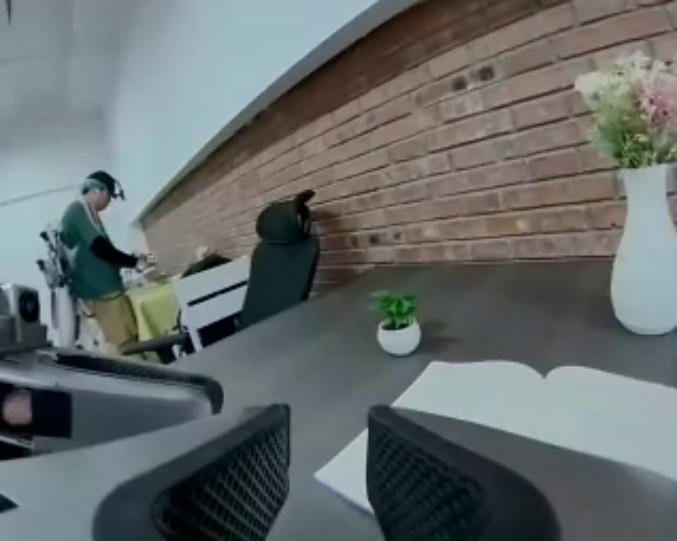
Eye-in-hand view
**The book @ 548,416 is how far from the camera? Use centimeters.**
The depth is 26.0 cm.

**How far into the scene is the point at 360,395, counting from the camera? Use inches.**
That's 15.8 in.

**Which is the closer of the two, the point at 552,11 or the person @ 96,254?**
The nearer one is the point at 552,11.

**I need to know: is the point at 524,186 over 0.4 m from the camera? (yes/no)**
Yes

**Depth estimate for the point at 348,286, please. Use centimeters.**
88.8 cm or so.

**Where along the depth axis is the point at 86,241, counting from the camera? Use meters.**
It's roughly 1.399 m from the lens.

